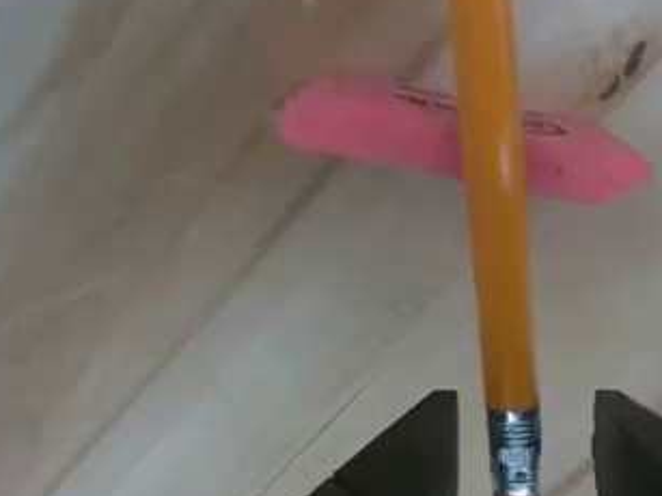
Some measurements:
Q: Compare the depth of point (167, 302) and the pink eraser at (389, 126). Which is farther?
A: point (167, 302)
Q: Taking 80 mm as the threshold, is point (430, 343) beyond it from the camera? (Y/N)
A: Y.
Q: Point (54, 50) is how far from the camera, in millimeters? Just the number.
A: 106
Q: Range to point (555, 164), in millimeters? Just the number.
A: 89
Q: What is the distance between the camera and point (423, 283), in millimeters? Just the number.
A: 119
Q: Could you check if point (563, 320) is closer to the camera than 270 mm? (Y/N)
A: Y.
Q: How far from the camera would you say point (128, 430) is, in millimeters? Just the number.
A: 133
Q: What's the as-the-crow-flies distance from point (167, 302) to the pink eraser at (389, 126), in millimeters? Just the number.
A: 53
